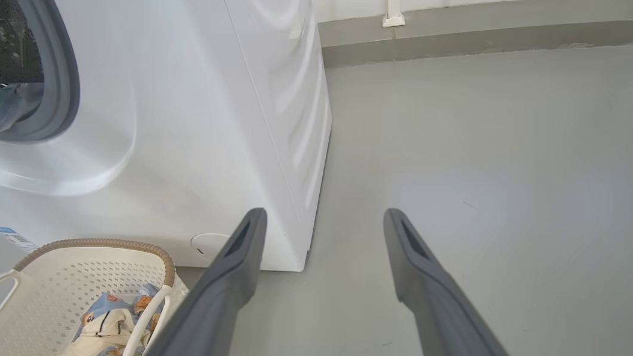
Of pixel (515, 154) and pixel (275, 107), the more remote from the camera is pixel (515, 154).
The distance between the lens and pixel (32, 270) is 416 millimeters.
The real-world distance between pixel (223, 108) and pixel (275, 107) is approximately 97 millimeters.
From the viewpoint of this photo, pixel (526, 331) is 363 millimeters away.
The distance between the lens and pixel (223, 108) is 239 millimeters.
Between pixel (270, 77) and pixel (577, 174), the greater distance from the camera belongs to pixel (577, 174).
The actual distance between pixel (515, 154) and pixel (32, 270) is close to 821 millimeters.
The distance separating pixel (577, 174) and pixel (526, 331) is roughly 311 millimeters.
